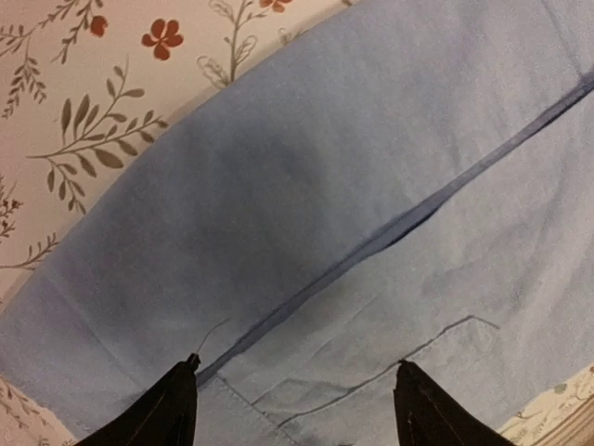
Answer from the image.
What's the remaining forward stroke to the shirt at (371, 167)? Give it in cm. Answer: about 5.2 cm
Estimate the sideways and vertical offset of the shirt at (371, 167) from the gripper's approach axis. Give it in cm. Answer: right: 2.9 cm / up: 5.4 cm
